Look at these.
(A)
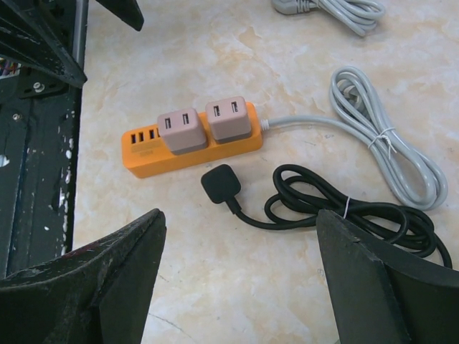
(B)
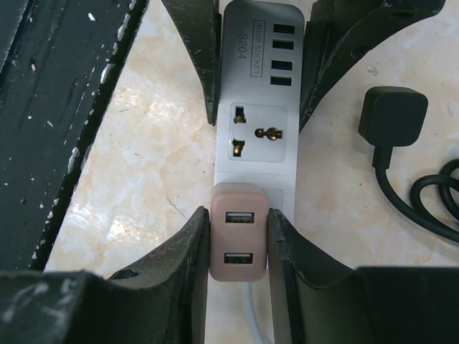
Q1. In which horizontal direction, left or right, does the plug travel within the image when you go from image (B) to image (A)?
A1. left

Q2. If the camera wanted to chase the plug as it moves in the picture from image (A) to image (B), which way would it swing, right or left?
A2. right

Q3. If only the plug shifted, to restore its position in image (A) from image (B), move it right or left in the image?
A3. left

